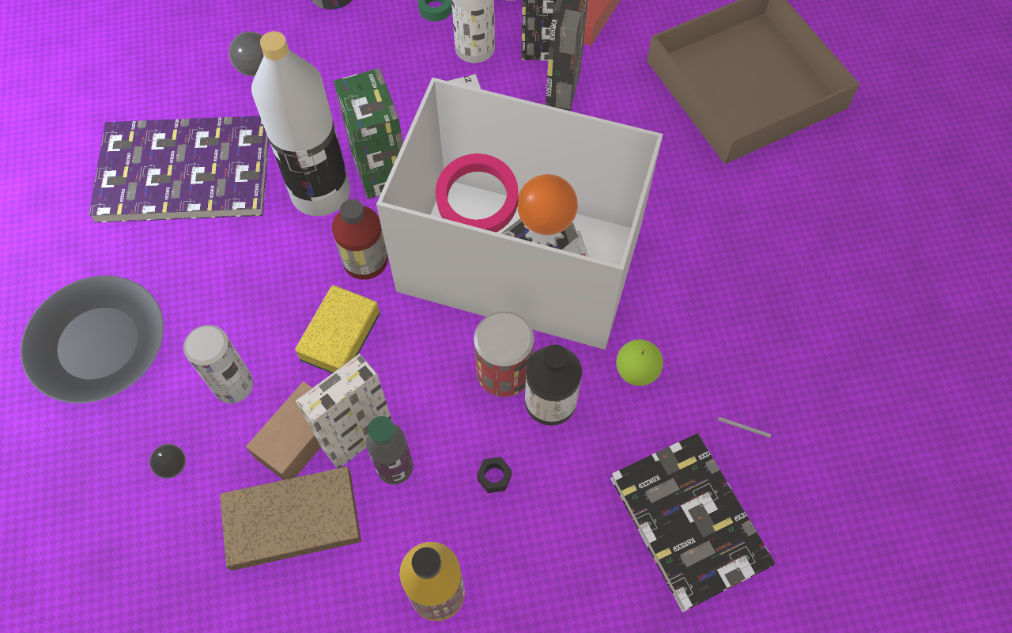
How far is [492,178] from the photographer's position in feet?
4.414

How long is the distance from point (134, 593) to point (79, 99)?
776 mm

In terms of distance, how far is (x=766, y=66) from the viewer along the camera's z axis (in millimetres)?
1479

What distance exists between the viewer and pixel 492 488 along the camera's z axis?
3.815 feet

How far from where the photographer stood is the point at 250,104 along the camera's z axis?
4.766 feet

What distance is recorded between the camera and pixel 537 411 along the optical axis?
46.86 inches

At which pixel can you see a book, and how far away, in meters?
[691,521], 1.141 meters

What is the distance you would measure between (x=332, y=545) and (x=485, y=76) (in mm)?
757

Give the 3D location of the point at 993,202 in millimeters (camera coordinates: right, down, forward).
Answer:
(710, -166, 1370)

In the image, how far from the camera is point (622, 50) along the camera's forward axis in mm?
1499

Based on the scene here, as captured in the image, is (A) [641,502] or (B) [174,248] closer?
(A) [641,502]

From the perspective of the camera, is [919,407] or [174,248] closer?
[919,407]

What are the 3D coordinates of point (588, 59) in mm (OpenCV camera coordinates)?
(131, -407, 1491)

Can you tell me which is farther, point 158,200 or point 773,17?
point 773,17

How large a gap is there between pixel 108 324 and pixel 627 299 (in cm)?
71.0

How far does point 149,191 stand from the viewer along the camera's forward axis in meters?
1.358

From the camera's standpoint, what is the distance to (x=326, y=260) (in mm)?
1329

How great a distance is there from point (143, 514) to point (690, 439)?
690 millimetres
